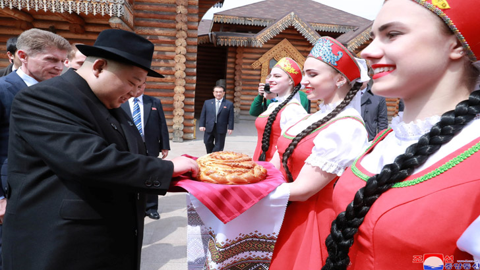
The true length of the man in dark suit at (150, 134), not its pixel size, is 1.40 m.
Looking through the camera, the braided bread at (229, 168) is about 1.41 m away.
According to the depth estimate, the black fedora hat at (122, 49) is 1.27 m from the camera.
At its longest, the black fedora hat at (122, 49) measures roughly 0.34 m.
